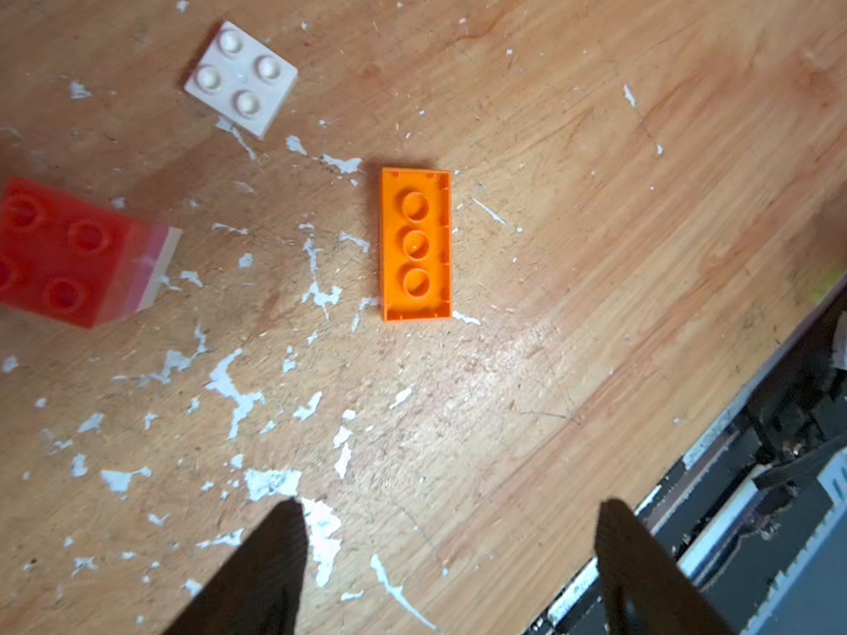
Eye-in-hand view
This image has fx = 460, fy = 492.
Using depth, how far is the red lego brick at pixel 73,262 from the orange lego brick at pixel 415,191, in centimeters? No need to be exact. 12 centimeters
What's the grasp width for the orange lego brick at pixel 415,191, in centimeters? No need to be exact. 3 centimeters
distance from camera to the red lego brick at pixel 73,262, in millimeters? 128 millimeters
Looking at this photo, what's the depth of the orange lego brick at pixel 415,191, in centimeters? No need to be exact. 20 centimeters
